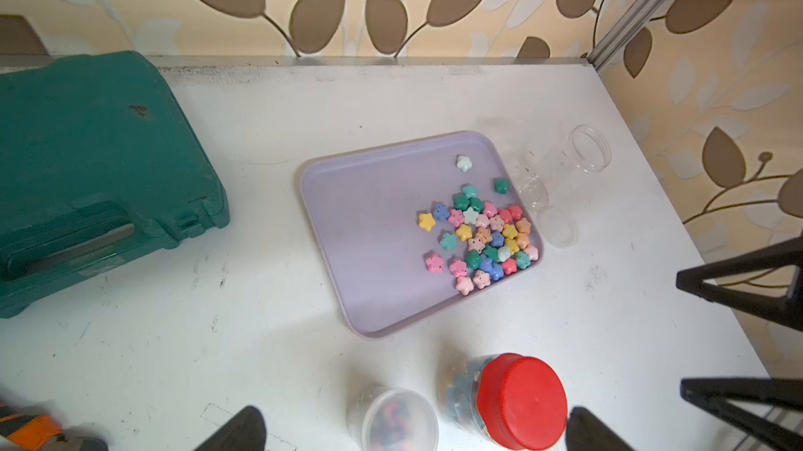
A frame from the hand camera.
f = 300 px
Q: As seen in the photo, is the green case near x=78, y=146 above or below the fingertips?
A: The green case near x=78, y=146 appears above the fingertips in the photo.
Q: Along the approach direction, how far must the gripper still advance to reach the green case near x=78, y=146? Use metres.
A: 0.213 metres in the pointing direction.
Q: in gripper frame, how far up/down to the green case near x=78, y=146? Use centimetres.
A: The gripper's vertical error to the green case near x=78, y=146, expressed in its own frame, is 4.6 centimetres up.
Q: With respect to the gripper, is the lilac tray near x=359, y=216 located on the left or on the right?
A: It's left for the lilac tray near x=359, y=216.
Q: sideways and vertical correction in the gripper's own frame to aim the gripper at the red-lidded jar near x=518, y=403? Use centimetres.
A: To center the red-lidded jar near x=518, y=403 on the tool axis, the gripper moves 8.0 centimetres to the right and 11.8 centimetres down.
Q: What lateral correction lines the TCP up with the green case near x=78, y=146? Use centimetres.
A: Roughly 29.6 centimetres to the left for the green case near x=78, y=146.
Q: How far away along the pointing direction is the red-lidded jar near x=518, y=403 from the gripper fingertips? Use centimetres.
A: The red-lidded jar near x=518, y=403 is 9.8 centimetres ahead.
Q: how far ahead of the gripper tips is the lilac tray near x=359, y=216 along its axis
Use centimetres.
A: I'd say 29.9 centimetres.
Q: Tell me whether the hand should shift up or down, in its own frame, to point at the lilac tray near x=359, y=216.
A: In the end effector's frame, pointing straight at the lilac tray near x=359, y=216 requires the gripper to move down.
